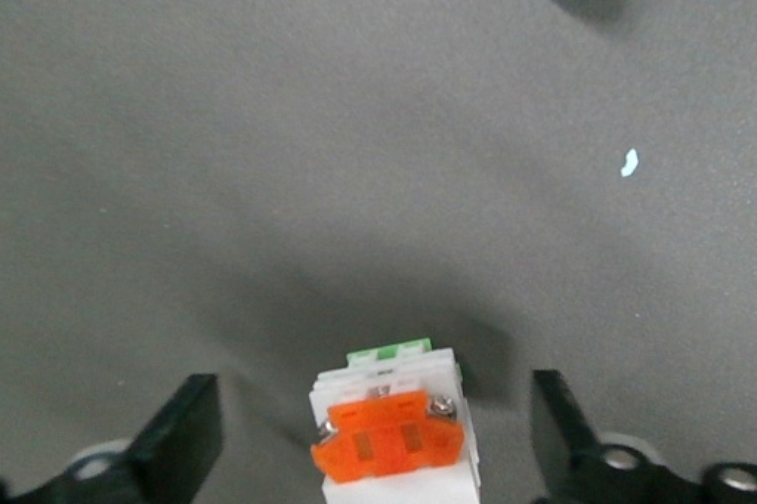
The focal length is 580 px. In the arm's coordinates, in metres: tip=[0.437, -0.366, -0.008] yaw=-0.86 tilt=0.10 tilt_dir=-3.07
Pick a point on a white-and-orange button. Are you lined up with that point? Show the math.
White-and-orange button: pixel (394, 455)
Where the gripper would land: (378, 413)
Offset right in the image: about 0.008 m
Offset up in the image: about 0.006 m (measured in the arm's xy plane; from this camera angle, the point appears below the landing spot)
Image right, in the arm's axes = (cos(yaw), sin(yaw)) = (cos(-0.86), sin(-0.86)) = (0.652, -0.758)
Image up, in the arm's axes = (-sin(yaw), cos(yaw)) = (0.758, 0.652)
Move = offset right * image right + offset up * image up = 0.008 * (0.652, -0.758) + 0.006 * (0.758, 0.652) = (0.010, -0.002) m
New position = tip + move = (0.437, -0.366) + (0.010, -0.002) = (0.447, -0.368) m
Distance to move = sqrt(0.010^2 + (-0.002)^2) = 0.010 m
Lined up (within 0.02 m)? 0.010 < 0.02, so yes
